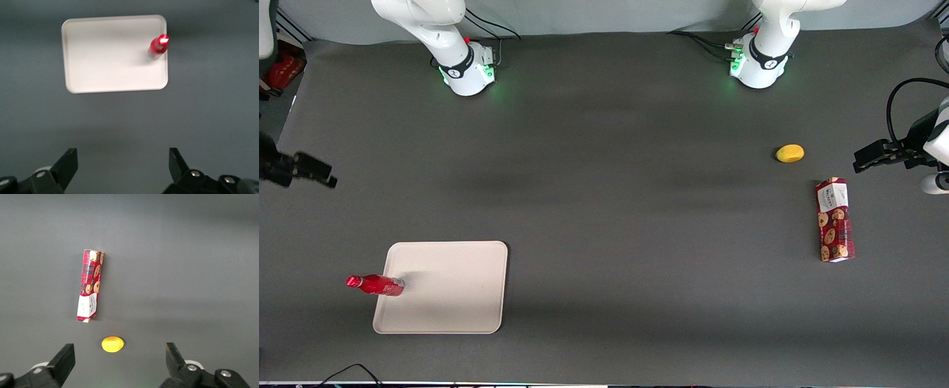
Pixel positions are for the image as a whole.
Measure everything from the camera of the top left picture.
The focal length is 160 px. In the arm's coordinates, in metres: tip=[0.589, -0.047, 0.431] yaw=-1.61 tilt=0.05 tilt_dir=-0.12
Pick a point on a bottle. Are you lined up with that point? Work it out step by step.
Bottle: at (158, 45)
Going straight down, the gripper lands at: (129, 102)
Gap right in the picture ~ 0.094 m
Gap up in the picture ~ 0.179 m
Picture right, in the arm's axes = (cos(yaw), sin(yaw)) = (cos(-1.61), sin(-1.61)) = (-0.039, -0.999)
Picture up, in the arm's axes = (-sin(yaw), cos(yaw)) = (0.999, -0.039)
Move = gap right * picture right + gap up * picture up = 0.094 * (-0.039, -0.999) + 0.179 * (0.999, -0.039) = (0.175, -0.101) m
Goal = tip + move = (0.589, -0.047) + (0.175, -0.101) = (0.764, -0.148) m
Distance to move = sqrt(0.175**2 + (-0.101)**2) = 0.202 m
Lined up (within 0.02 m)? 0.202 >= 0.02, so no
